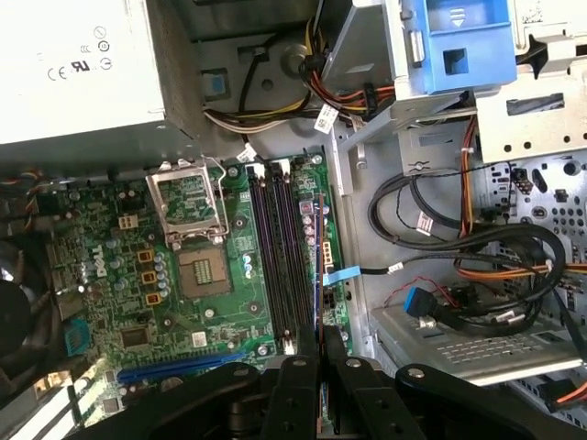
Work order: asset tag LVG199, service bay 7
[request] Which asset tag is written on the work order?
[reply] LVG199
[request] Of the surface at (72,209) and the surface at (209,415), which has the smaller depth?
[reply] surface at (209,415)
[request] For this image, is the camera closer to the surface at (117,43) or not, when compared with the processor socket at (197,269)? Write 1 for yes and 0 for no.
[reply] 1
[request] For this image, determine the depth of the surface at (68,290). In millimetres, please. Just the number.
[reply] 300
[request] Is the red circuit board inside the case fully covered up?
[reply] The circuit board is green, not red, and much of it is exposed.
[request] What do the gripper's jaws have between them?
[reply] a thin upright stick, seen edge-on
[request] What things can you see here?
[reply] motherboard, power supply, fan, cables, memory slots, CPU socket, blue plastic bracket, black gripper
